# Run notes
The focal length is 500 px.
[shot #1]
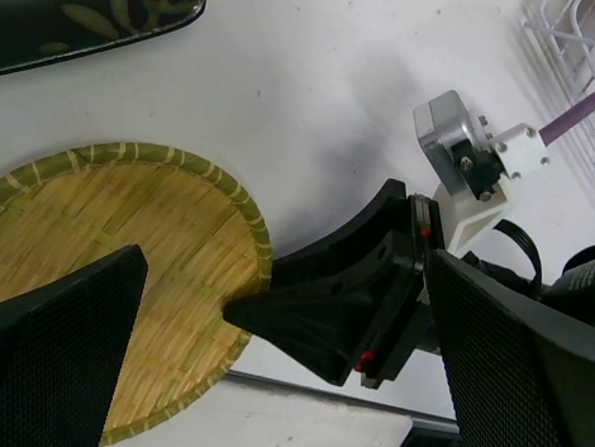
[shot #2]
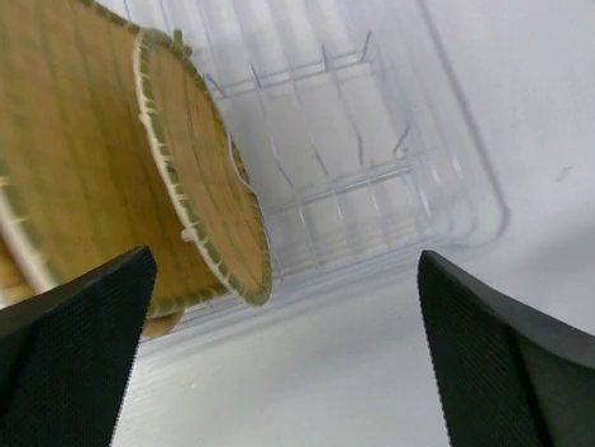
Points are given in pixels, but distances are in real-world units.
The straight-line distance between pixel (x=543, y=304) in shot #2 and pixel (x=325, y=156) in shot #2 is 22.2 cm.
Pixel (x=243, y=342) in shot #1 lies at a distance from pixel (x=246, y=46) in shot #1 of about 18.0 cm.
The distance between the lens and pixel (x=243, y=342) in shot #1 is 32.0 cm.
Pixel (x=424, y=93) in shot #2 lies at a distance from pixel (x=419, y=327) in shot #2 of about 20.4 cm.
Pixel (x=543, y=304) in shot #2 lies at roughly 41.8 cm from the camera.
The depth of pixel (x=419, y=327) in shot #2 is 40.8 cm.
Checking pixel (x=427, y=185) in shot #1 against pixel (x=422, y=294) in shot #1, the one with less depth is pixel (x=422, y=294) in shot #1.
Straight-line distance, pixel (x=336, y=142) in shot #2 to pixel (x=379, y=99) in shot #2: 5.6 cm.
